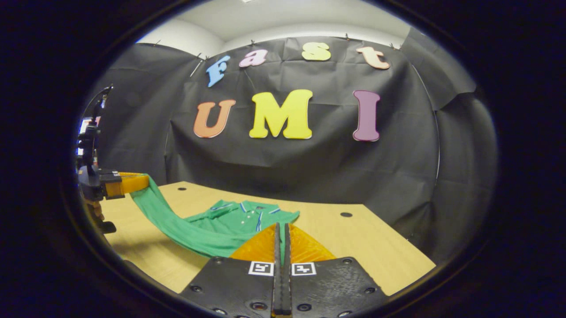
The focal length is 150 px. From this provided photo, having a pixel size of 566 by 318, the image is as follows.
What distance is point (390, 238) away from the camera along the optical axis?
11.28 inches

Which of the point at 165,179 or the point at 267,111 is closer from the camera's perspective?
the point at 267,111

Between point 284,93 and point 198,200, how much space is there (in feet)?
2.460

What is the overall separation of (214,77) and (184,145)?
0.658 m

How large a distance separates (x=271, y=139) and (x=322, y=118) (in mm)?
283

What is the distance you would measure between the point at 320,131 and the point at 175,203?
758 mm

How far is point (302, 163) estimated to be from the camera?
67.6cm

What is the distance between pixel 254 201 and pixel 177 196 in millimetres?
396

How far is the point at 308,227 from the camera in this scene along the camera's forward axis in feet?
1.350

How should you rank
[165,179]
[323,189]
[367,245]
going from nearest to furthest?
[367,245] → [323,189] → [165,179]

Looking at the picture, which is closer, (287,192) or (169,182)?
(287,192)

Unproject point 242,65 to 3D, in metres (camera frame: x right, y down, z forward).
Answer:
(-0.301, -0.807, 0.756)

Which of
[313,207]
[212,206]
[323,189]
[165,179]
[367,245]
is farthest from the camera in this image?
[165,179]

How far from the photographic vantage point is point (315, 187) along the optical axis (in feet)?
2.239

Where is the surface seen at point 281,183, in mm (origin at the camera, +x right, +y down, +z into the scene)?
(-15, 118, 715)

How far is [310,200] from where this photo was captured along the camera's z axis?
0.693 metres

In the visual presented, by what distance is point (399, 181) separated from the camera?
1.721ft

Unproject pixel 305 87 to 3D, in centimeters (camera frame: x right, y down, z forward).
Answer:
(11.3, -46.2, 65.4)

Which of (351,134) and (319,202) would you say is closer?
(351,134)

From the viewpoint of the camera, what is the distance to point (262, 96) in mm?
716

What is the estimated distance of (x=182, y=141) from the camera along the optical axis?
2.642 feet

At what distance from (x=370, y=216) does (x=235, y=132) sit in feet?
2.721

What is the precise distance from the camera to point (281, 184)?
0.717 meters
